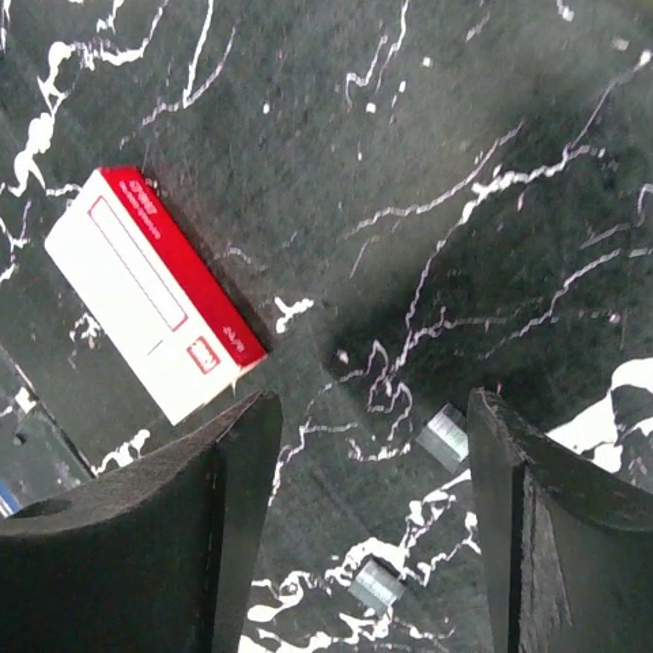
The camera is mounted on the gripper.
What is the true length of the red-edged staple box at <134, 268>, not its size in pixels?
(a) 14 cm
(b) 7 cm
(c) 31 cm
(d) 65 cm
b
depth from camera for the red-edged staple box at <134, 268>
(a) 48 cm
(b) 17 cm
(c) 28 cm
b
